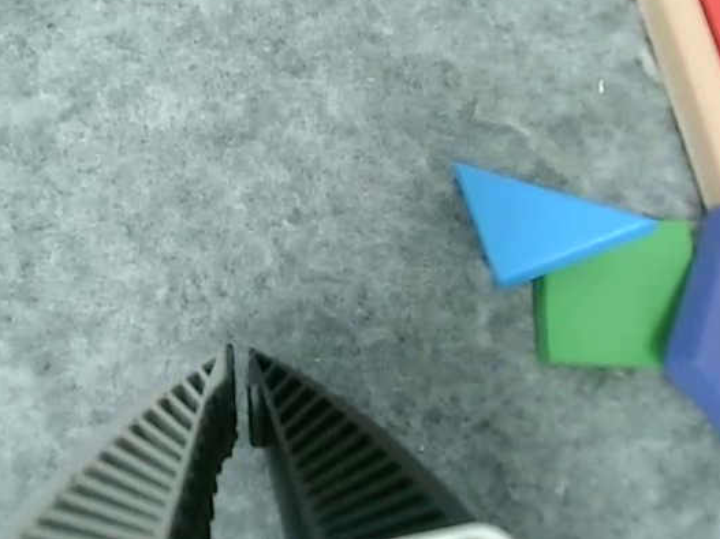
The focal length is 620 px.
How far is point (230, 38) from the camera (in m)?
0.160
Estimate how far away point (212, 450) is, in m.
0.108
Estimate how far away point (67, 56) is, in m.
0.159
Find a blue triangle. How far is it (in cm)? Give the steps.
Position in the image: (544, 224)
Opposite edges: (531, 278), (556, 192)
Apparent span = sqrt((556 - 531)^2 + (278 - 192)^2) = 90 px
True span ≈ 2.0 cm
Depth = focal length * true span / apparent span = 620 * 2.0 / 90 = 13.8 cm
